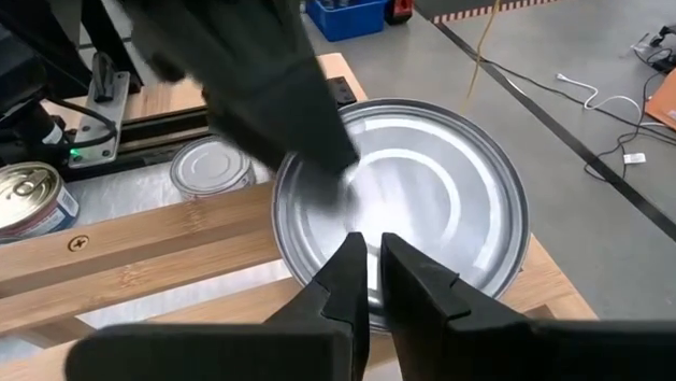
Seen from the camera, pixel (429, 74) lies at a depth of 2612 millimeters.
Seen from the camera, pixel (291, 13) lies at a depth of 121 millimeters.
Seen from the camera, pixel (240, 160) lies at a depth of 385 millimeters.
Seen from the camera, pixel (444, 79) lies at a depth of 2574 millimeters.
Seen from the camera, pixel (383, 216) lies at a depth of 130 millimeters.
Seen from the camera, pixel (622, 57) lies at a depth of 2712 millimeters.
